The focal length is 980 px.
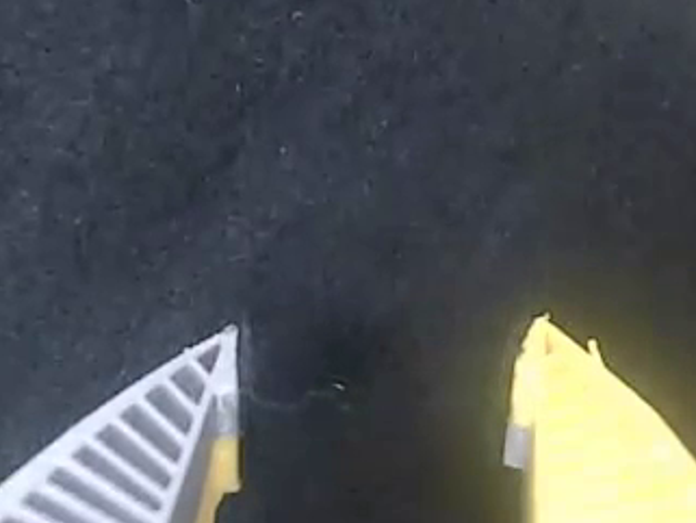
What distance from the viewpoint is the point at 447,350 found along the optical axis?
151 mm

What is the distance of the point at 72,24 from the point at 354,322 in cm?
6.1

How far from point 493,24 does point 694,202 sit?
43 millimetres

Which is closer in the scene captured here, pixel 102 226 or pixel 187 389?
pixel 187 389

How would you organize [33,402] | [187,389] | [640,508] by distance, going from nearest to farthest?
[640,508], [187,389], [33,402]

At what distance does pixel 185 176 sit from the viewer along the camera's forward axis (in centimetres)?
14.7

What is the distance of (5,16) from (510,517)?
0.348 feet

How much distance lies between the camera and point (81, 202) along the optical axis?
0.146 meters

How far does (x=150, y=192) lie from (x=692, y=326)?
0.087 metres

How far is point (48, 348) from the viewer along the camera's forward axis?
145mm

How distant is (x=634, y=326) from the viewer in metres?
0.155

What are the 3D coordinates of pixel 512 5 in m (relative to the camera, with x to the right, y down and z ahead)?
(0.026, -0.040, 0.154)

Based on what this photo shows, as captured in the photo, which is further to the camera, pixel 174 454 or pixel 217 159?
pixel 217 159

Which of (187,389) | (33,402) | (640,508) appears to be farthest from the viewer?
(33,402)

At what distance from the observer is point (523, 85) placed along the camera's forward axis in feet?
0.504

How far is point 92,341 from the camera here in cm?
14.5

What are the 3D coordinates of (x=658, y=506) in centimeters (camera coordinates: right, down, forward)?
(3.0, 2.4, 9.7)

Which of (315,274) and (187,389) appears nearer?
(187,389)

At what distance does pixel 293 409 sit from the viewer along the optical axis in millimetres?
148

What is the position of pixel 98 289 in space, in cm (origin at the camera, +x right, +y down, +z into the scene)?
(-3.7, 0.4, 14.5)

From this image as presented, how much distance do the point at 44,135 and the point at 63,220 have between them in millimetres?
13

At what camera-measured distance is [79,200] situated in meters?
0.146
